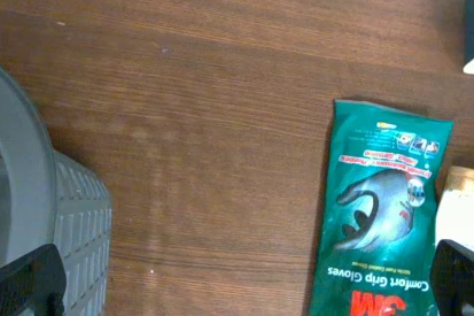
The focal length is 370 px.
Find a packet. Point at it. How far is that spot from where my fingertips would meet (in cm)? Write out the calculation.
Where the fingertips would meet: at (246, 263), depth ≈ 9.5 cm
Packet: at (372, 301), depth ≈ 40.4 cm
Forward = object depth - fingertip depth = 40.4 - 9.5 = 30.9 cm
Right of the fingertips ≈ 13.4 cm
Down from the fingertips ≈ 15.1 cm
Straight-line distance = √(forward² + right² + down²) = √(30.9² + 13.4² + 15.1²) = 36.9 cm
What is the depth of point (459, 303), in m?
0.08
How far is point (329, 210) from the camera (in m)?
0.43
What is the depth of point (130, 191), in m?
0.42
